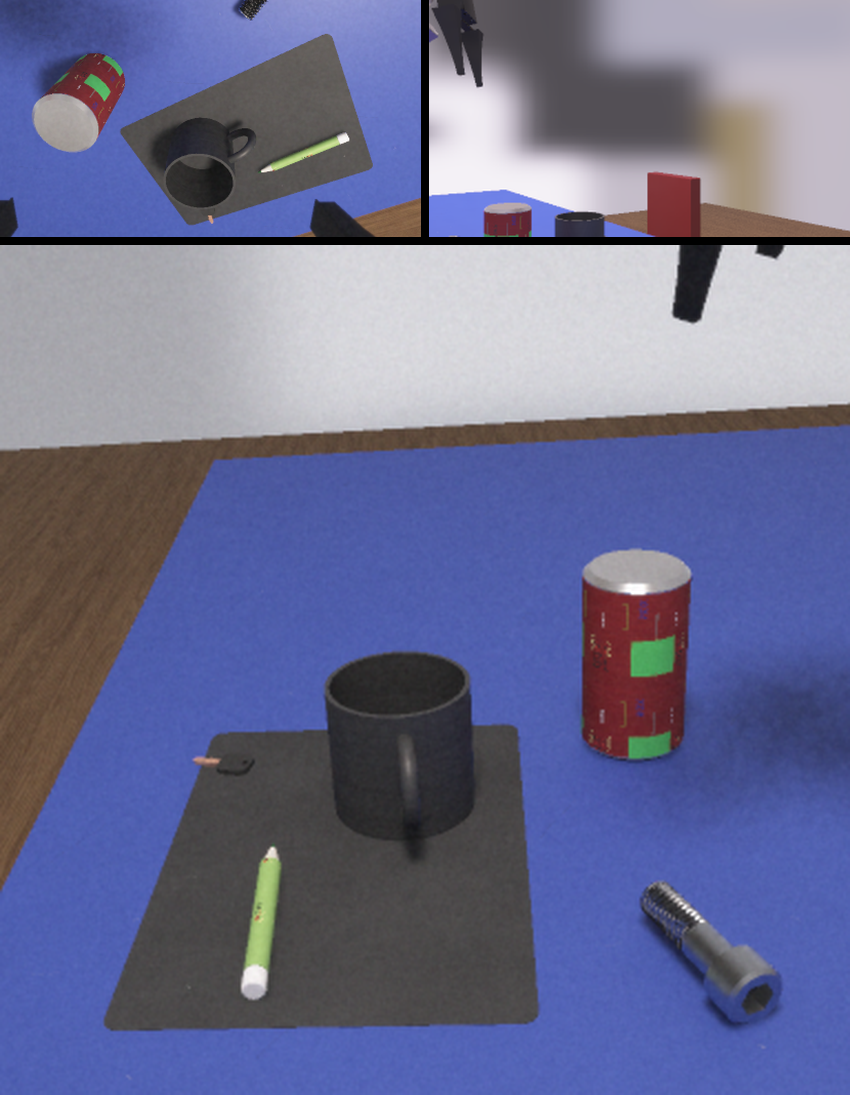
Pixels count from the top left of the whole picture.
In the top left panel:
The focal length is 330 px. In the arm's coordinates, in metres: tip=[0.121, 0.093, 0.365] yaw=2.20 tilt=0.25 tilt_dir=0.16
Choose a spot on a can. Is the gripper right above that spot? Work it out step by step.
Can: pixel (79, 104)
Spot straight below the gripper: (201, 5)
Error right in the picture ≈ -0.105 m
Error up in the picture ≈ -0.067 m
Picture right, in the arm's axes = (cos(yaw), sin(yaw)) = (cos(2.20), sin(2.20)) = (-0.589, 0.808)
Picture up, in the arm's axes = (-sin(yaw), cos(yaw)) = (-0.808, -0.589)
Move = error right × picture right + error up × picture up = -0.105 × (-0.589, 0.808) + (-0.067) × (-0.808, -0.589) = (0.116, -0.045) m
New position = tip + move = (0.121, 0.093) + (0.116, -0.045) = (0.237, 0.048) m
Distance to move = √(0.116² + (-0.045)²) = 0.124 m
Lined up (within 0.02 m)? 0.124 ≥ 0.02, so no
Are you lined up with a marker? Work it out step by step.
Marker: pixel (306, 152)
Spot straight below the gripper: (201, 5)
Error right in the picture ≈ 0.151 m
Error up in the picture ≈ -0.174 m
Picture right, in the arm's axes = (cos(yaw), sin(yaw)) = (cos(2.20), sin(2.20)) = (-0.589, 0.808)
Picture up, in the arm's axes = (-sin(yaw), cos(yaw)) = (-0.808, -0.589)
Move = error right × picture right + error up × picture up = 0.151 × (-0.589, 0.808) + (-0.174) × (-0.808, -0.589) = (0.052, 0.224) m
New position = tip + move = (0.121, 0.093) + (0.052, 0.224) = (0.173, 0.317) m
Distance to move = √(0.052² + 0.224²) = 0.230 m
Lined up (within 0.02 m)? 0.230 ≥ 0.02, so no
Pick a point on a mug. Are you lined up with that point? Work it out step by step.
Mug: pixel (203, 172)
Spot straight below the gripper: (201, 5)
Error right in the picture ≈ 0.018 m
Error up in the picture ≈ -0.222 m
Picture right, in the arm's axes = (cos(yaw), sin(yaw)) = (cos(2.20), sin(2.20)) = (-0.589, 0.808)
Picture up, in the arm's axes = (-sin(yaw), cos(yaw)) = (-0.808, -0.589)
Move = error right × picture right + error up × picture up = 0.018 × (-0.589, 0.808) + (-0.222) × (-0.808, -0.589) = (0.169, 0.145) m
New position = tip + move = (0.121, 0.093) + (0.169, 0.145) = (0.290, 0.238) m
Distance to move = √(0.169² + 0.145²) = 0.223 m
Lined up (within 0.02 m)? 0.223 ≥ 0.02, so no
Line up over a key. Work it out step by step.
Key: pixel (208, 213)
Spot straight below the gripper: (201, 5)
Error right in the picture ≈ 0.032 m
Error up in the picture ≈ -0.310 m
Picture right, in the arm's axes = (cos(yaw), sin(yaw)) = (cos(2.20), sin(2.20)) = (-0.589, 0.808)
Picture up, in the arm's axes = (-sin(yaw), cos(yaw)) = (-0.808, -0.589)
Move = error right × picture right + error up × picture up = 0.032 × (-0.589, 0.808) + (-0.310) × (-0.808, -0.589) = (0.232, 0.208) m
New position = tip + move = (0.121, 0.093) + (0.232, 0.208) = (0.353, 0.301) m
Distance to move = √(0.232² + 0.208²) = 0.312 m
Lined up to begin with (within 0.02 m)? 0.312 ≥ 0.02, so no
